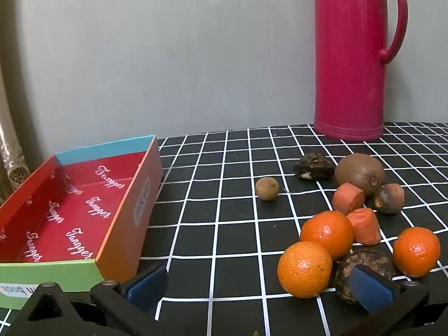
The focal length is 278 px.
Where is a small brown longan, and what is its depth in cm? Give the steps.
Location: (267, 189)
Edges: (255, 189), (280, 189)
Apparent size = 280 - 255 = 25 px
Actual size ~ 2.8 cm
Depth = focal length * actual size / apparent size = 278 * 2.8 / 25 = 31.1 cm
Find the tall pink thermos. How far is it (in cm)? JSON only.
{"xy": [353, 43], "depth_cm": 37.2}
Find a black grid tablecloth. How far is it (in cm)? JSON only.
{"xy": [223, 240], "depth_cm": 25.2}
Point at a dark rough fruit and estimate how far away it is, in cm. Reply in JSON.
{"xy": [368, 257], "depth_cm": 18.3}
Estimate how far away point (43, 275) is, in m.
0.143
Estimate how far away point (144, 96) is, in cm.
50.2
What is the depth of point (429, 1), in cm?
41.7
